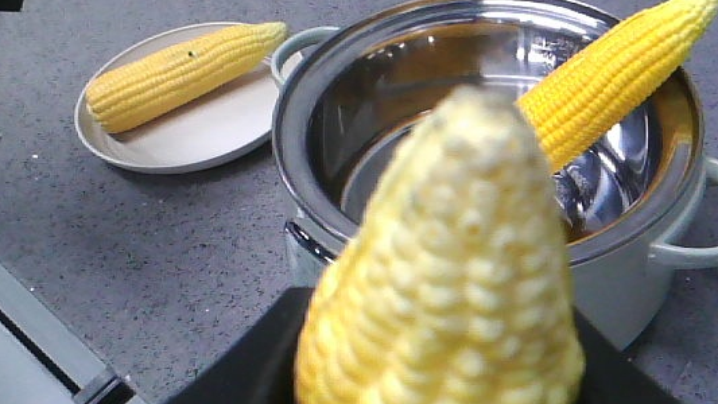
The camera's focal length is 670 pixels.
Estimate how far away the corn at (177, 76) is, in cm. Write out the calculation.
Physical size ≈ 17.8 cm
Opposite edges: (90, 112), (286, 32)
Size in the image = sqrt((286 - 90)^2 + (112 - 32)^2) = 212 px
Distance = focal length * physical size / size in the image = 670 * 17.8 / 212 = 56.3 cm
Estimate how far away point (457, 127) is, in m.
0.074
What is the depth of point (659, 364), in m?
0.409
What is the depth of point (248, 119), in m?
0.577
